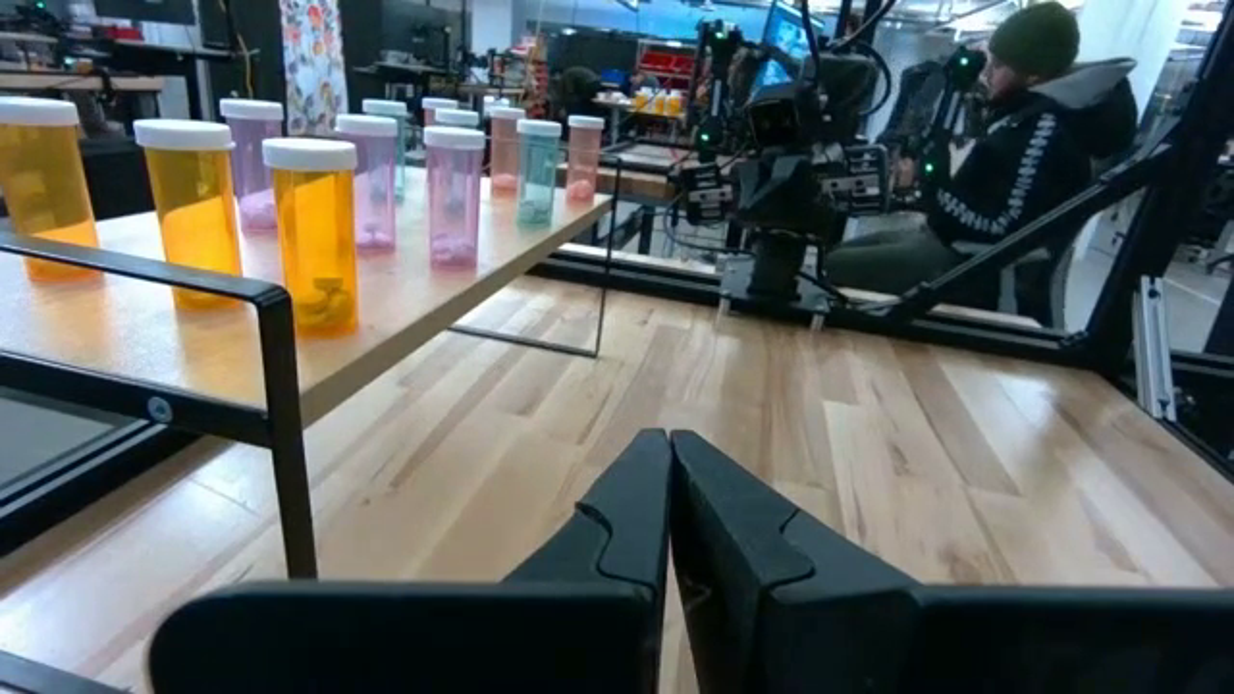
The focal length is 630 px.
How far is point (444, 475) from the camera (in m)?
0.394
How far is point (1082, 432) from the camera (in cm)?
55.2
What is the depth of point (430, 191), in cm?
29.4
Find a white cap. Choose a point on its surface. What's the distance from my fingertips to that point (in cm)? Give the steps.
Where the fingertips would meet: at (679, 461), depth ≈ 11.0 cm
White cap: at (290, 153), depth ≈ 20.2 cm
Ahead = object depth - fingertip depth = 20.2 - 11.0 = 9.2 cm
Right of the fingertips ≈ -11.8 cm
Down from the fingertips ≈ -8.4 cm
Total distance = sqrt(ahead^2 + right^2 + down^2) = sqrt(9.2^2 + (-11.8)^2 + (-8.4)^2) = 17.2 cm
